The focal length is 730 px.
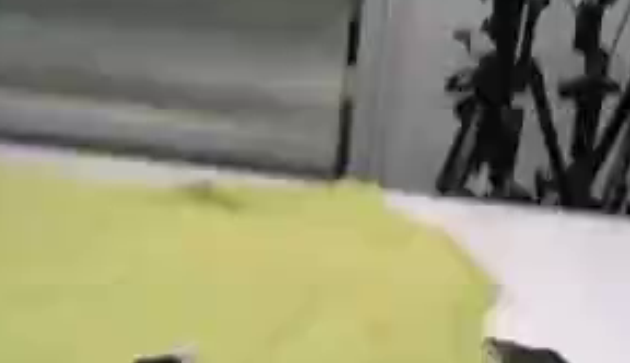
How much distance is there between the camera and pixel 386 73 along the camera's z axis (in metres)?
1.627

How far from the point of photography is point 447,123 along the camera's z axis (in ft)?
5.474

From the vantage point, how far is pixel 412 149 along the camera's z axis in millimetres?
1688

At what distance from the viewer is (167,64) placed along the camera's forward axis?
1.227 m

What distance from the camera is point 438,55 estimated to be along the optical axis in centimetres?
161.4

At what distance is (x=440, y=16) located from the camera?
1.590 m

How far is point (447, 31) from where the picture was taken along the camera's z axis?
1.599 m

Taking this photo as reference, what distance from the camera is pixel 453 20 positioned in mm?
1592
